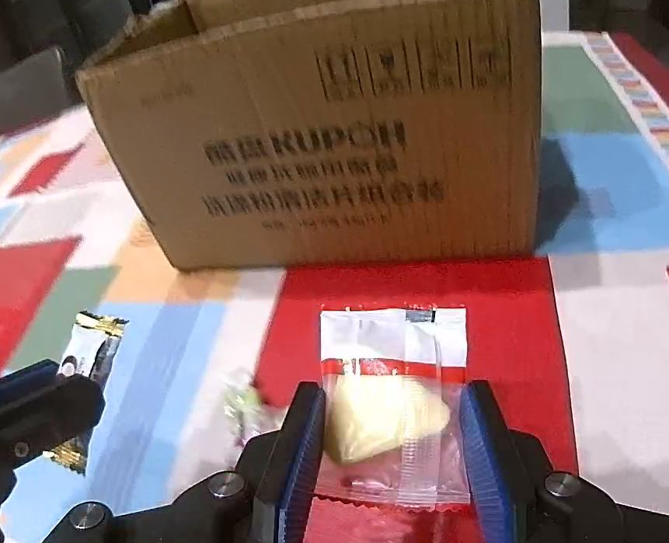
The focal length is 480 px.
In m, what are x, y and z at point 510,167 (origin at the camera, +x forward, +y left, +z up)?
(0.212, -0.082, 0.050)

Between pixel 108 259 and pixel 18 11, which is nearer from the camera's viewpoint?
pixel 108 259

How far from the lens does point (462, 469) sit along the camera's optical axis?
0.368 ft

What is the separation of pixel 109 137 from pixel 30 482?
0.677 feet

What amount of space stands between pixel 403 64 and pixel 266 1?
17.9 cm

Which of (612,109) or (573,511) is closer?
(573,511)

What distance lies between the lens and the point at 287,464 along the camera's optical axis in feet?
0.29

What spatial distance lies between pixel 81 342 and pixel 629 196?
319 mm

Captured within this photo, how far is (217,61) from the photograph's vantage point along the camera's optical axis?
0.20m

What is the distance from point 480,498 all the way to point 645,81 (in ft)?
1.53

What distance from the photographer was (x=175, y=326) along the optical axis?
286mm

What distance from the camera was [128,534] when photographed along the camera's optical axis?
0.07 metres

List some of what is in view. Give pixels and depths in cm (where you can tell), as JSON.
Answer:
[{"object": "small wrapped snack", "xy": [246, 402], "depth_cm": 22.5}, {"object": "clear packet", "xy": [394, 351]}, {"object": "candy", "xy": [99, 343], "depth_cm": 15.4}, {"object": "open cardboard box", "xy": [339, 134], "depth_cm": 21.7}]

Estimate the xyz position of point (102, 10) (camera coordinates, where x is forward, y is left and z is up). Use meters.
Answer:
(1.431, 0.889, 0.943)

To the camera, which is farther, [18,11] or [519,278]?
[18,11]

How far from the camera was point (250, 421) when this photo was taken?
216 mm

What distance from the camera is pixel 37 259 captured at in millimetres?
393

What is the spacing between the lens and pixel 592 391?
7.56 inches
